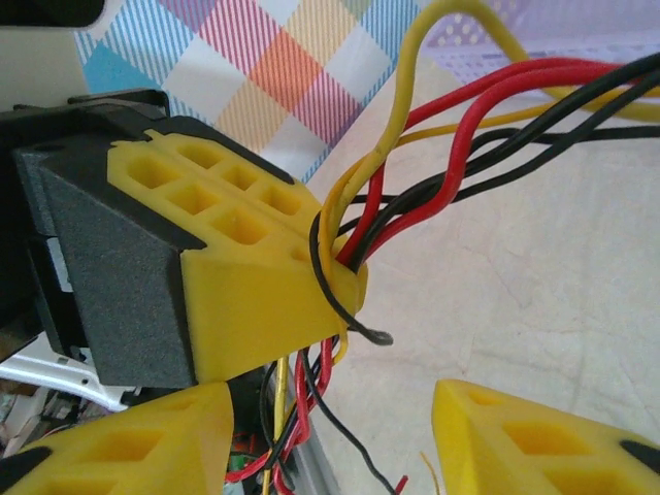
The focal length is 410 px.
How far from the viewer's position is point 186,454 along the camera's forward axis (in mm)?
67

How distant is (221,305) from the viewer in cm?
8.0

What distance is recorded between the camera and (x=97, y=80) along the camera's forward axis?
540 millimetres

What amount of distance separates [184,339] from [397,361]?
307mm

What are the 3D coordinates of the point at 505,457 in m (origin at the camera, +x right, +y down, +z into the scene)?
(0.027, 0.031, 0.060)

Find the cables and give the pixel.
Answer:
(464, 124)

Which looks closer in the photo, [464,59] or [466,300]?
[466,300]

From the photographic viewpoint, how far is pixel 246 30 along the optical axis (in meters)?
0.577

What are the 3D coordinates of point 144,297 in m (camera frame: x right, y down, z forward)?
(-0.037, 0.010, 0.082)

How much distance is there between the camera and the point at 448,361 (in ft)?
1.078

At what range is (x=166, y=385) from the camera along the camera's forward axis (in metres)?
0.093

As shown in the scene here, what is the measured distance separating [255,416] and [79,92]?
15.92 inches

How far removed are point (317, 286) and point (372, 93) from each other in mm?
664

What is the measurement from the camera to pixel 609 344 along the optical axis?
9.94 inches

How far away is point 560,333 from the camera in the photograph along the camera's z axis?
0.908ft

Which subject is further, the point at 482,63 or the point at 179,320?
the point at 482,63

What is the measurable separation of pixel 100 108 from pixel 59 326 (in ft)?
0.194

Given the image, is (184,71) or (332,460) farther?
(184,71)
